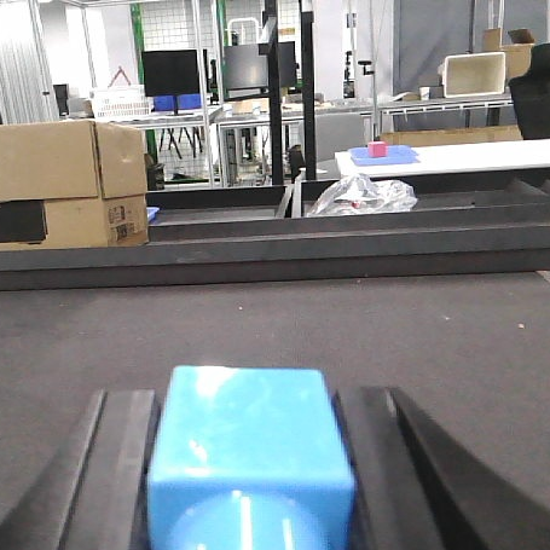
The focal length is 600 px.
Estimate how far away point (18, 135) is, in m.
1.004
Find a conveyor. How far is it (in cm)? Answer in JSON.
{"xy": [485, 340], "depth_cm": 75.5}
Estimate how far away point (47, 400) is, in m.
0.706
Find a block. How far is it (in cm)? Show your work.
Location: (249, 449)
Edges: (148, 473), (354, 473)
Size in the image = 354 - 148 = 206 px
Actual size: about 2.9 cm
Distance = focal length * actual size / size in the image = 600 * 2.9 / 206 = 8.4 cm
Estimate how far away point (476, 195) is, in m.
1.765
